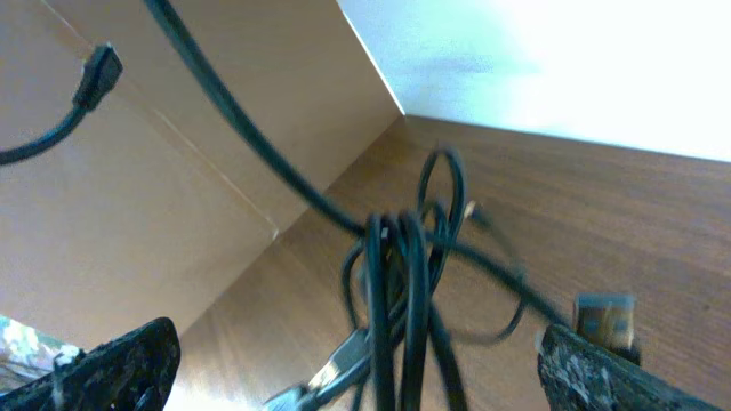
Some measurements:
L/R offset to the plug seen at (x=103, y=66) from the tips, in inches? Maybe 5.1 inches left.
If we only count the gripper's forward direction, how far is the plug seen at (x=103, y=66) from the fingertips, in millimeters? 122 millimeters ahead.
